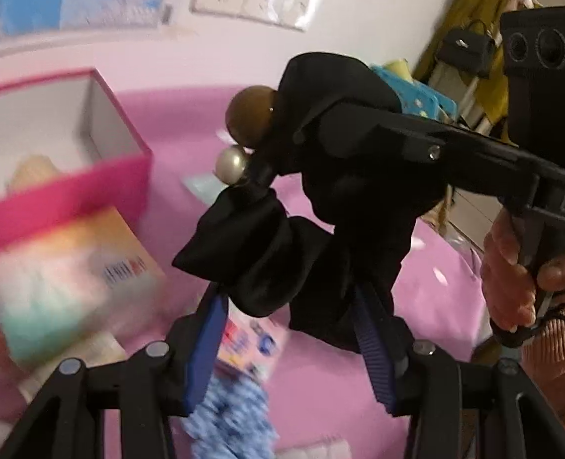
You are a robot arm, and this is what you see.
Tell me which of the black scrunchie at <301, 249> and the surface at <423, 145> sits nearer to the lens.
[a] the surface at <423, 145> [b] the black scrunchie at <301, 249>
[a]
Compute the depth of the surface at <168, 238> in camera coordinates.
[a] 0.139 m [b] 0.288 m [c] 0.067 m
[b]
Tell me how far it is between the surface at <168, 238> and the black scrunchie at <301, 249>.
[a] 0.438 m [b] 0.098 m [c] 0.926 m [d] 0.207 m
[d]
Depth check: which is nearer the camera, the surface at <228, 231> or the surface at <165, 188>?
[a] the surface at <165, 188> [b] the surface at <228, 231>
[b]
